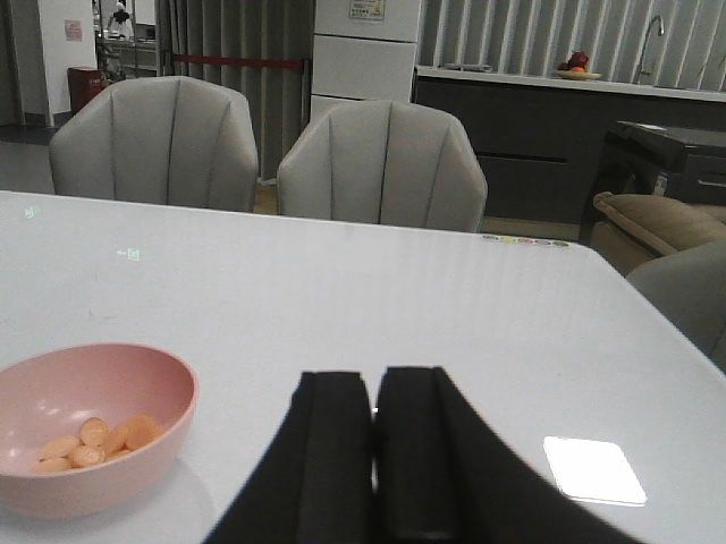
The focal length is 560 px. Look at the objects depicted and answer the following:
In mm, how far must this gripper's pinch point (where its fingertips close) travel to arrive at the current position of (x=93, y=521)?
285

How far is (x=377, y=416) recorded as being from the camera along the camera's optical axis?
96mm

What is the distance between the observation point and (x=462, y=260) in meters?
0.786

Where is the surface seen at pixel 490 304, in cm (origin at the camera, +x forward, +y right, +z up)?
(65.5, 15.3, -5.3)

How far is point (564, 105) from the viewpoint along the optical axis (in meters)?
2.695

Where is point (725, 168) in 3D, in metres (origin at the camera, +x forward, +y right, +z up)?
(1.431, 0.929, 0.230)

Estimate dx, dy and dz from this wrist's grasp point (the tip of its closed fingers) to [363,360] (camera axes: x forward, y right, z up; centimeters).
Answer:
(39.7, 0.0, -6.2)

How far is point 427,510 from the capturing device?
0.073 m

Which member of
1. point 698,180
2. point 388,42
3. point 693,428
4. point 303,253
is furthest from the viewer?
point 388,42

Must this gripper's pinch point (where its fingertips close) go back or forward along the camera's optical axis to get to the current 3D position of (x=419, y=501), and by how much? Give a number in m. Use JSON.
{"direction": "back", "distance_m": 0.042}

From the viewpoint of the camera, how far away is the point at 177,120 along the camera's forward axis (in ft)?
4.321

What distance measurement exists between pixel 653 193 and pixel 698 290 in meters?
0.994

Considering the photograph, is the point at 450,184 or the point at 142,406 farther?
the point at 450,184

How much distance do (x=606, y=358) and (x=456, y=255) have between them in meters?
0.286

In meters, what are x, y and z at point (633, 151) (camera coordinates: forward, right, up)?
(1.737, 0.844, 0.332)

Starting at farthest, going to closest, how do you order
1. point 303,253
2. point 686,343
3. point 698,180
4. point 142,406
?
point 698,180 > point 303,253 > point 686,343 > point 142,406

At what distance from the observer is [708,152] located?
4.720 ft

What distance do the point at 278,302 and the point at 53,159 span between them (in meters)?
0.879

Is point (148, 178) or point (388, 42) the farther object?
point (388, 42)

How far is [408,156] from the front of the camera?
124.8cm

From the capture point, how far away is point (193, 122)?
1.299 metres

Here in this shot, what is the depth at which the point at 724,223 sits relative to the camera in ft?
4.212

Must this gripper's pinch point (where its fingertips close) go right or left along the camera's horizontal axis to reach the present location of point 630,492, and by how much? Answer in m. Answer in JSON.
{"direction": "right", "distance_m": 0.182}

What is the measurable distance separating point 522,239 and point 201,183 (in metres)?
0.763

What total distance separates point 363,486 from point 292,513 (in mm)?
11

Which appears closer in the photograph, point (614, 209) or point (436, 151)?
point (436, 151)

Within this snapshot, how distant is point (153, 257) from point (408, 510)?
680 mm
